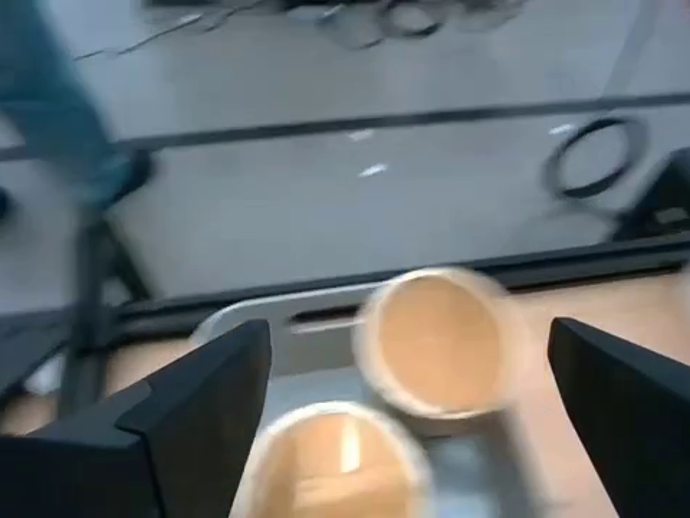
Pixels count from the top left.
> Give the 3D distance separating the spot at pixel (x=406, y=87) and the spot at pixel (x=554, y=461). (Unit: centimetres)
Just about 171.8 cm.
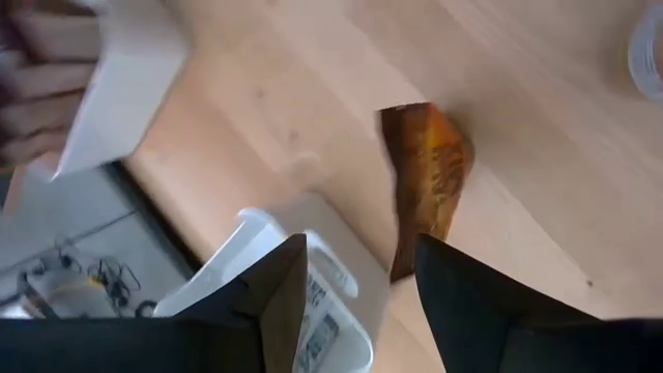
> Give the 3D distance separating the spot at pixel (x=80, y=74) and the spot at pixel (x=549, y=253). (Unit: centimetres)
Just about 38.4 cm.
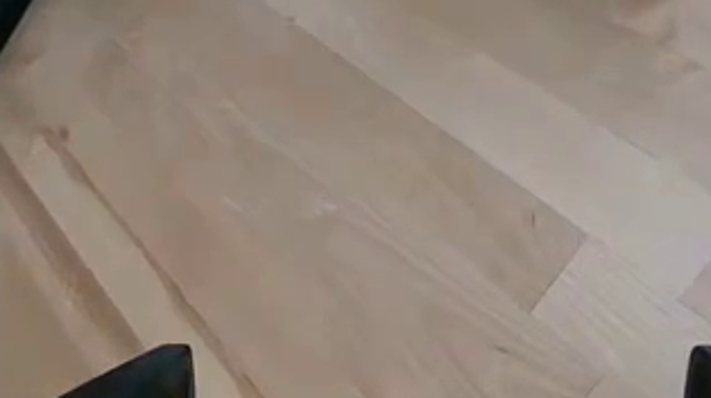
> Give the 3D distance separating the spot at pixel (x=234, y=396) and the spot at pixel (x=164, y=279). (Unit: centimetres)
Just about 10.5 cm.
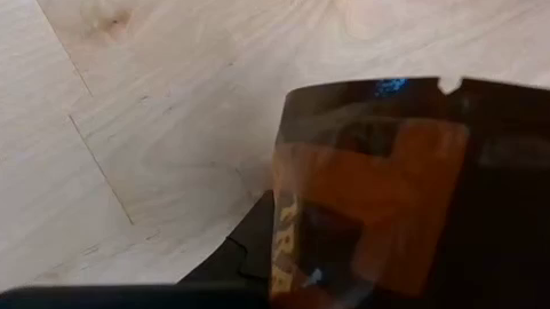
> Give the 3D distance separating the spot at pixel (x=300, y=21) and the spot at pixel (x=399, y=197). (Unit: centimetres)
Just about 10.7 cm.
